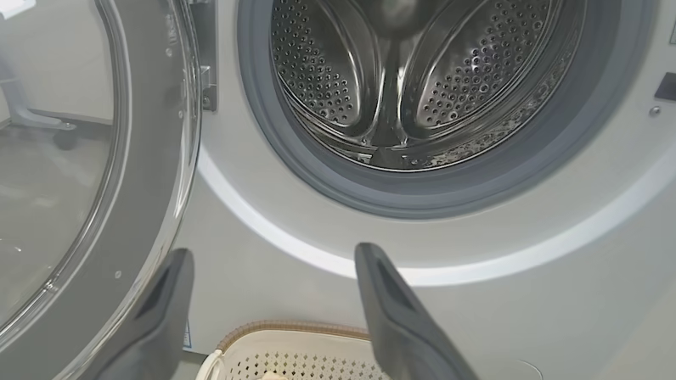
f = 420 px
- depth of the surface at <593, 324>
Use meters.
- Around 0.490 m
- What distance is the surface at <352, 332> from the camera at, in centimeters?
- Around 49.9 cm
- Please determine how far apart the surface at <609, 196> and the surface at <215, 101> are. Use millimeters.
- Around 383 mm
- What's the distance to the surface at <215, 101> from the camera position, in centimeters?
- Around 39.9 cm
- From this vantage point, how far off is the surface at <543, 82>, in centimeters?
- Around 42.5 cm
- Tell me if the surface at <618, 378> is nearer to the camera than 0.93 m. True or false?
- True
